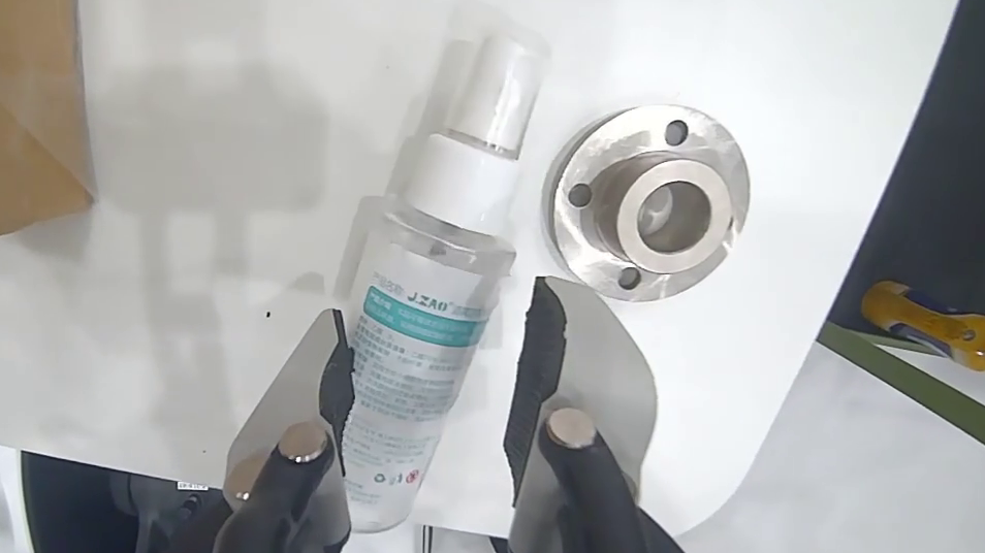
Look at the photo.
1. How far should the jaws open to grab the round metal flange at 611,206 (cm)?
About 6.0 centimetres
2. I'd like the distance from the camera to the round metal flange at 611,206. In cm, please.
About 13.3 centimetres
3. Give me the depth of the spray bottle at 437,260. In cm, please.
About 11.1 centimetres
